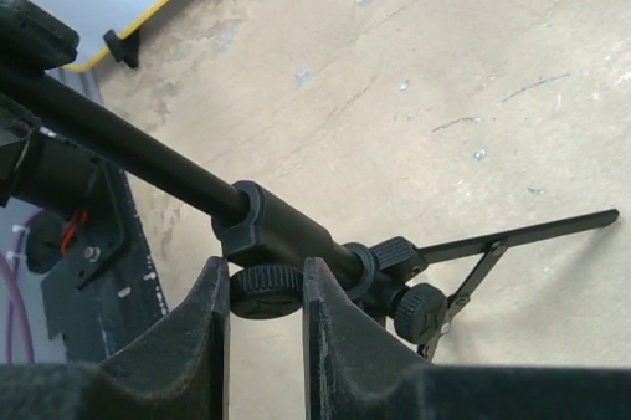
Operator: How far must the fingertips go to be at the collar knob seen at (266, 291)?
Robot: The straight-line distance between the gripper tips and the collar knob seen at (266, 291) is 1.2 centimeters.
